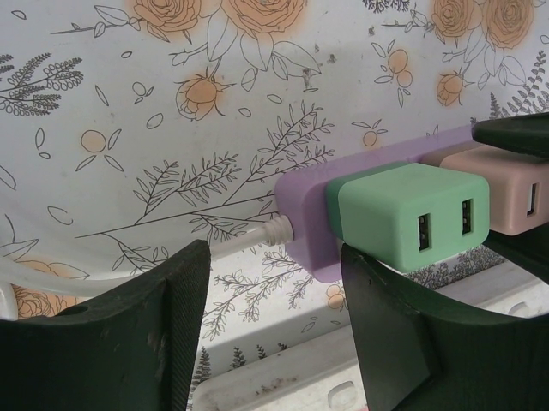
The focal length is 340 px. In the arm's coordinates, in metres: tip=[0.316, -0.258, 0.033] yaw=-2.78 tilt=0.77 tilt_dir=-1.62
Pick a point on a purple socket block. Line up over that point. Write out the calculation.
Purple socket block: pixel (300, 188)
Spot straight below the gripper: (266, 242)
Offset right in the picture ≈ 0.009 m
Offset up in the picture ≈ 0.027 m
Picture right, in the arm's axes = (cos(yaw), sin(yaw)) = (cos(-2.78), sin(-2.78)) = (-0.935, -0.354)
Picture up, in the arm's axes = (-sin(yaw), cos(yaw)) = (0.354, -0.935)
Move = offset right * picture right + offset up * picture up = 0.009 * (-0.935, -0.354) + 0.027 * (0.354, -0.935) = (0.001, -0.028) m
New position = tip + move = (0.316, -0.258) + (0.001, -0.028) = (0.317, -0.286) m
Length of the move = sqrt(0.001^2 + (-0.028)^2) = 0.028 m
Lined up already (within 0.02 m)? 0.028 >= 0.02, so no
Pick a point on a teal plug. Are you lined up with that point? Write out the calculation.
Teal plug: pixel (414, 214)
Spot straight below the gripper: (266, 242)
Offset right in the picture ≈ 0.025 m
Offset up in the picture ≈ 0.025 m
Picture right, in the arm's axes = (cos(yaw), sin(yaw)) = (cos(-2.78), sin(-2.78)) = (-0.935, -0.354)
Picture up, in the arm's axes = (-sin(yaw), cos(yaw)) = (0.354, -0.935)
Move = offset right * picture right + offset up * picture up = 0.025 * (-0.935, -0.354) + 0.025 * (0.354, -0.935) = (-0.015, -0.032) m
New position = tip + move = (0.316, -0.258) + (-0.015, -0.032) = (0.301, -0.290) m
Length of the move = sqrt((-0.015)^2 + (-0.032)^2) = 0.035 m
Lined up (within 0.02 m)? 0.035 >= 0.02, so no
